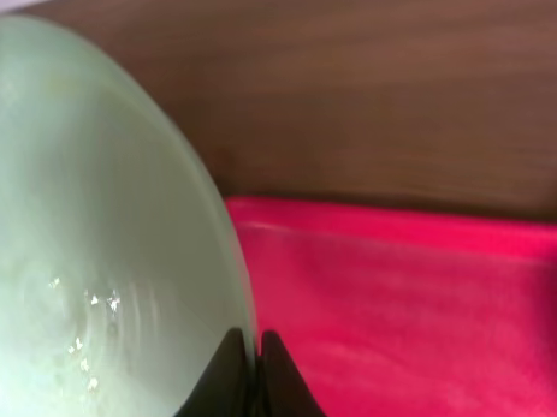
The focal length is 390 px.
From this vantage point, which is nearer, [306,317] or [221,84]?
[306,317]

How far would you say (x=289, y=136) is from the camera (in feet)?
0.91

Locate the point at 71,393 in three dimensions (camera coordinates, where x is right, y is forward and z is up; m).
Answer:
(-0.070, 0.127, -0.063)

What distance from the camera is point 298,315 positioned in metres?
0.24

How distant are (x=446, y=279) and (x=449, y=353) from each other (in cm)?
3.8

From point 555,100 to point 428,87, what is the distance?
0.07 m

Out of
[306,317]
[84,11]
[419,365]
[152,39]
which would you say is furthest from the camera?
[84,11]

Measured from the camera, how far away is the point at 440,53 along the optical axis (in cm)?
25.5

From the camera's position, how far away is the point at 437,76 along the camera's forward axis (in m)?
0.25

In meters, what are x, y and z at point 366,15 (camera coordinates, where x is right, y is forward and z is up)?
(0.062, 0.281, 0.139)

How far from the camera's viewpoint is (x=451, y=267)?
217mm

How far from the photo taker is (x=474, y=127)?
0.24m

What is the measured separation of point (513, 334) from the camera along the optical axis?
0.657 feet

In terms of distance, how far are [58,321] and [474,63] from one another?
10.27 inches

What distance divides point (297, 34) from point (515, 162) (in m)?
0.17

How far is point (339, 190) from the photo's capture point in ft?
0.83

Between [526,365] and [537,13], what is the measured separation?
0.20 meters

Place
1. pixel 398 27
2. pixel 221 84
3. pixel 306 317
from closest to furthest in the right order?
pixel 306 317
pixel 398 27
pixel 221 84

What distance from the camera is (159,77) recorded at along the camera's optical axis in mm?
339

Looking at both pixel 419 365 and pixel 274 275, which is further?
pixel 274 275

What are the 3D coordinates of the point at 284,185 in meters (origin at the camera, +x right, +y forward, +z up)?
(0.004, 0.269, 0.016)

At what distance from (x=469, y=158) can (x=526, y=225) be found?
4.9 cm

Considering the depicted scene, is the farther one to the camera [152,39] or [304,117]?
[152,39]
